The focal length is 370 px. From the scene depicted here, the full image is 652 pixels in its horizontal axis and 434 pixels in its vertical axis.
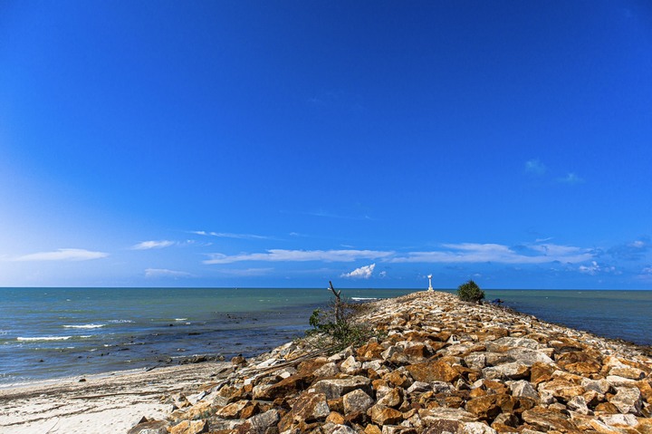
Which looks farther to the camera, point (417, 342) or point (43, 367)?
point (43, 367)

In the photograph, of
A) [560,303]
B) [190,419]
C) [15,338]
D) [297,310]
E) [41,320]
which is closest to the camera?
[190,419]

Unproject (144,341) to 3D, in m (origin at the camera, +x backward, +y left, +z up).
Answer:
(-23.81, 11.57, -7.91)

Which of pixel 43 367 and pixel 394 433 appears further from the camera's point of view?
pixel 43 367

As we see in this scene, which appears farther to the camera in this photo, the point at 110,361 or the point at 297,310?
the point at 297,310

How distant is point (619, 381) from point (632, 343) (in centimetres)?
2017

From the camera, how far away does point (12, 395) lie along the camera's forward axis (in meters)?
11.6

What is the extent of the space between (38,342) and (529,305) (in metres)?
59.7

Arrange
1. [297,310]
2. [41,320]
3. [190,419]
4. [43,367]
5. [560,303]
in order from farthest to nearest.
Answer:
[560,303] > [297,310] > [41,320] > [43,367] > [190,419]

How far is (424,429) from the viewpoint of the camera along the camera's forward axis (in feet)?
15.0

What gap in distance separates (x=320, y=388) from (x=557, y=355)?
4733 mm

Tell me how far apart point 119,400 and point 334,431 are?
795cm

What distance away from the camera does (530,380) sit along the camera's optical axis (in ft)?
19.8

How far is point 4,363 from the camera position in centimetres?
1720

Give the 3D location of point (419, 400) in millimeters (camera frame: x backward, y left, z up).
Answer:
(-5320, -1335, -2618)

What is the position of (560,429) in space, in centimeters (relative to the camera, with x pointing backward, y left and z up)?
(-440, -277, -251)

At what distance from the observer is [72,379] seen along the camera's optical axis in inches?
553

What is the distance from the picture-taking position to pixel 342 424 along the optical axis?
4840 mm

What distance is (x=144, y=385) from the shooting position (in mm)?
11828

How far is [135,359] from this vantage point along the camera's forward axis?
1800 centimetres

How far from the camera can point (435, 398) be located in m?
5.35

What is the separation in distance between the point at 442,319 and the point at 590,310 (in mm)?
45800

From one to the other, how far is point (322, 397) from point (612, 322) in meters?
37.9
